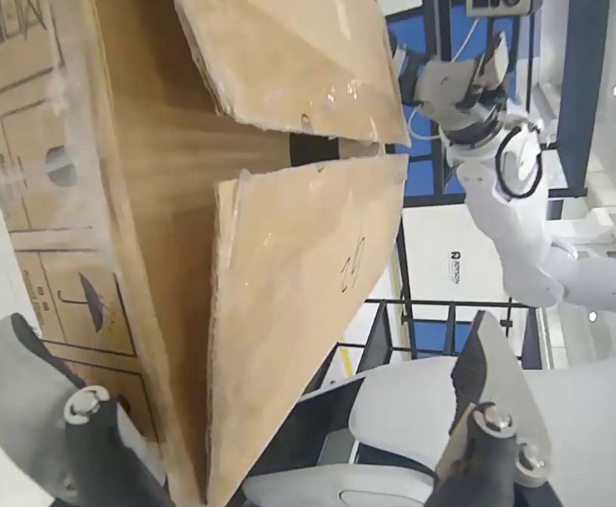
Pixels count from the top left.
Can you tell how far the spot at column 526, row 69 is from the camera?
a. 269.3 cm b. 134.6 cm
a
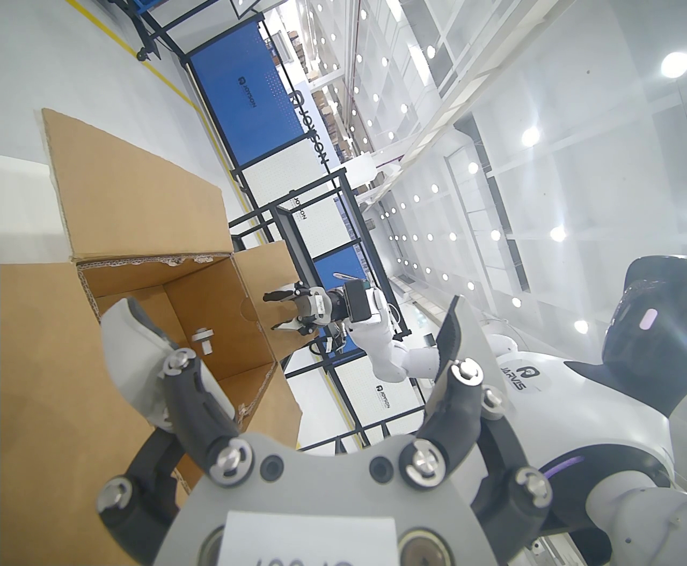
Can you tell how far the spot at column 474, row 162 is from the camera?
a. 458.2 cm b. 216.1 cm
a
